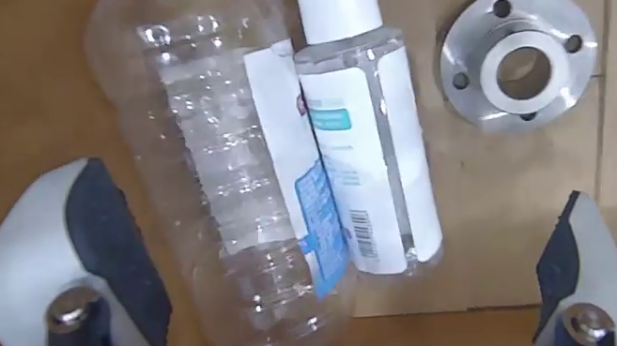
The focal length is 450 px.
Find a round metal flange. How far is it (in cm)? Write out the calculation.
Pixel: (518, 55)
Opposite edges: (451, 104), (581, 12)
Span in the image = sqrt((581 - 451)**2 + (104 - 12)**2) = 159 px
Physical span ~ 6.0 cm
Depth = focal length * physical span / span in the image = 450 * 6.0 / 159 = 17.0 cm
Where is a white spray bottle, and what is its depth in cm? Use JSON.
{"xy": [351, 68], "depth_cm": 15.7}
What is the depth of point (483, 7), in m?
0.174
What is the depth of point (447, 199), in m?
0.215
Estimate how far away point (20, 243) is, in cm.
8.3
